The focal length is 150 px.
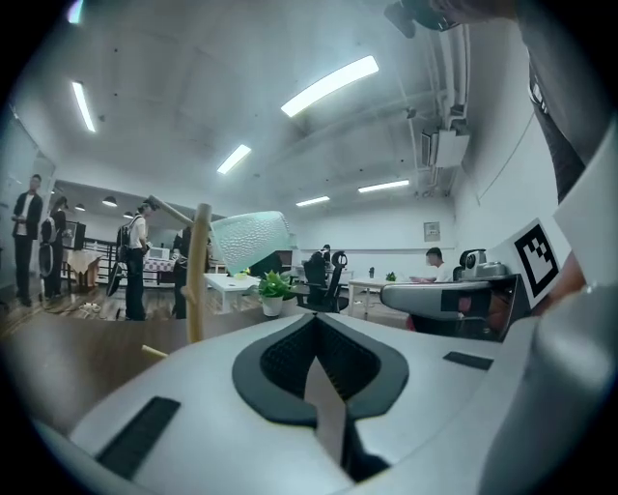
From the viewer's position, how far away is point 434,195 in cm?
365.8

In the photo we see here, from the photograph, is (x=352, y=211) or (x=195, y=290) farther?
(x=352, y=211)

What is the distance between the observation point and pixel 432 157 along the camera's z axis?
6.785ft

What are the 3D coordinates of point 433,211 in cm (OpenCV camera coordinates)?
(381.0, -98.8, 367.0)

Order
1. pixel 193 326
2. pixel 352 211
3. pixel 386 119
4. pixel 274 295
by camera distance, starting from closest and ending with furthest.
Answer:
pixel 193 326 < pixel 274 295 < pixel 386 119 < pixel 352 211

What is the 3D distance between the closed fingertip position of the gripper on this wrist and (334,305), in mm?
1514

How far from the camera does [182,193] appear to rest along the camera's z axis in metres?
2.997

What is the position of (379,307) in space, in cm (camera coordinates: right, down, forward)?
(167.3, 155.4, 312.3)

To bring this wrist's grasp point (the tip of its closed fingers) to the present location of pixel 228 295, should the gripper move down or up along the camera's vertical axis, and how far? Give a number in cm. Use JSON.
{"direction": "down", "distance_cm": 39.0}

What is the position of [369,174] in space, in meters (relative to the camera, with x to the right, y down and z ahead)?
(1.625, -1.883, 3.618)

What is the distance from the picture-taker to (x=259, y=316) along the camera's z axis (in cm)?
62.5

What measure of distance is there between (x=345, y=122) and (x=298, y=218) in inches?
176.72

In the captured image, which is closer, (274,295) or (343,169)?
(274,295)

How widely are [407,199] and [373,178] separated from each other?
4.897ft

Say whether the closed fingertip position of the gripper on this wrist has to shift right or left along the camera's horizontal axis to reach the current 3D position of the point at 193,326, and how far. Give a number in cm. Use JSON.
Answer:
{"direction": "left", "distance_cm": 15.3}

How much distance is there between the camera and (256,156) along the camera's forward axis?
329.8 centimetres

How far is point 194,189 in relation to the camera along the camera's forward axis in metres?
3.227

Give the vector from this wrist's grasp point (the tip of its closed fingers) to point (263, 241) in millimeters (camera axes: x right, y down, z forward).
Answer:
(-69, -56, 75)

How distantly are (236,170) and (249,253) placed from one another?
4.728 metres

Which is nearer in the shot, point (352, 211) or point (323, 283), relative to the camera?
point (323, 283)

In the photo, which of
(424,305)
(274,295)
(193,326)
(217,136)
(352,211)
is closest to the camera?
(424,305)

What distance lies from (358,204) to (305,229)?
2384 millimetres

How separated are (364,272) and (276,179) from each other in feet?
13.536

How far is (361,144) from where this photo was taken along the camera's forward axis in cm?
266.3

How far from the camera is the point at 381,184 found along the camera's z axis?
3.067 meters

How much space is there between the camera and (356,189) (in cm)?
432.2

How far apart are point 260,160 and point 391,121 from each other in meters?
3.158
